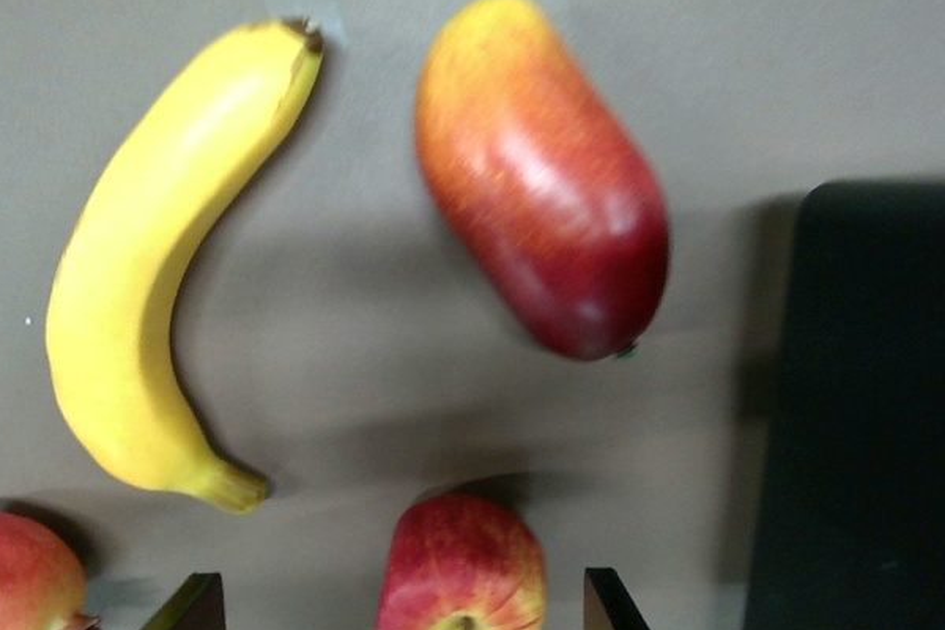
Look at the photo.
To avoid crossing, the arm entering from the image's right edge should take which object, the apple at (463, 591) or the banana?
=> the apple
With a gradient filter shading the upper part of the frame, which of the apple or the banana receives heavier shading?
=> the banana
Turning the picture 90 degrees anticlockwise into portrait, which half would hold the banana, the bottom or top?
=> bottom
